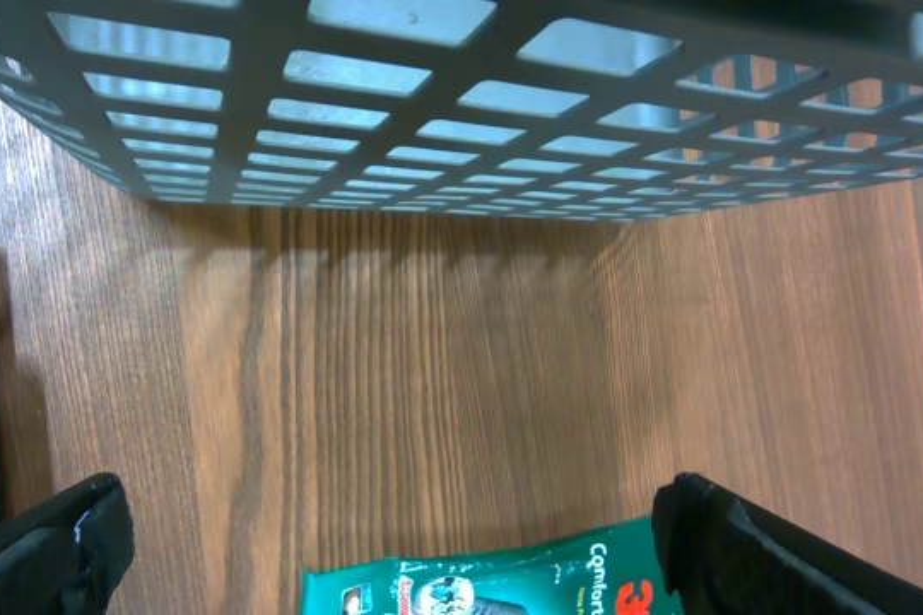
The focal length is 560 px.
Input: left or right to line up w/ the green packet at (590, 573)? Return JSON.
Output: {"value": "right"}
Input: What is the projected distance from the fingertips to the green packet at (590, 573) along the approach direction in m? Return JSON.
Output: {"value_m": 0.166}
